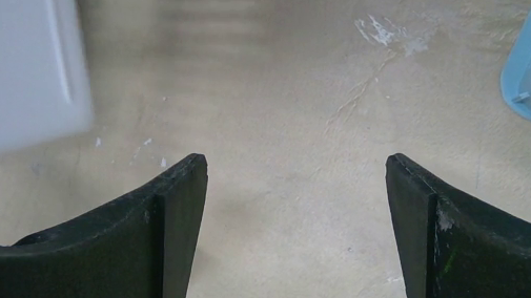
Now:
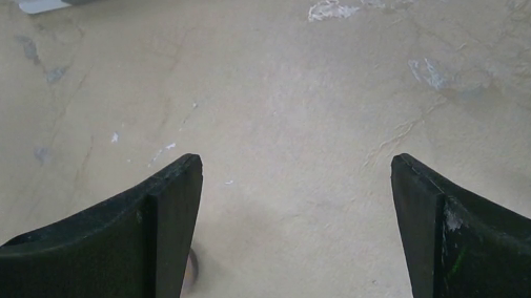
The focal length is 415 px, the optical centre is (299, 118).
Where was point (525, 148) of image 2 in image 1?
[479, 90]
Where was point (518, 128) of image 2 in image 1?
[470, 71]
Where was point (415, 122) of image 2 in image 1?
[369, 81]
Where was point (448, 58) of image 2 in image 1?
[392, 11]
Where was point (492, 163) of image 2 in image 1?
[449, 110]
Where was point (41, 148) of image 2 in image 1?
[36, 162]
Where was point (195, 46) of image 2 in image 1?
[158, 42]
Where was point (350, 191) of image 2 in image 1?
[315, 160]
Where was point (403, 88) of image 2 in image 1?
[352, 49]
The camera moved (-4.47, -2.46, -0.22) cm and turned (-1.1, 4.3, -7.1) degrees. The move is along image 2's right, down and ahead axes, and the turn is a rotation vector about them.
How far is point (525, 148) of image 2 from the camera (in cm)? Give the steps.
Same point in image 1: (479, 90)
Lens distortion: small
Corrected for the turn = (479, 90) rotated by (1.1, -4.3, 7.1) degrees = (446, 103)
Disparity in x = 446 − 525 = -79 px
Pixels from centre = 446 − 299 = 147 px
Depth = (focal length × move right − pixels from centre × move ahead) ÷ disparity = (415 × (-4.47) − 147 × (-0.22)) ÷ (-79) = (-1855.05 − (-32.34)) ÷ (-79) = -1822.71 ÷ (-79) = 23.1 cm
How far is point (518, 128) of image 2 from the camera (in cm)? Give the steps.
Same point in image 1: (470, 71)
Lens distortion: small
Corrected for the turn = (470, 71) rotated by (1.1, -4.3, 7.1) degrees = (440, 83)
Disparity in x = 440 − 518 = -78 px
Pixels from centre = 440 − 299 = 141 px
Depth = (focal length × move right − pixels from centre × move ahead) ÷ disparity = (415 × (-4.47) − 141 × (-0.22)) ÷ (-78) = (-1855.05 − (-31.02)) ÷ (-78) = -1824.03 ÷ (-78) = 23.4 cm
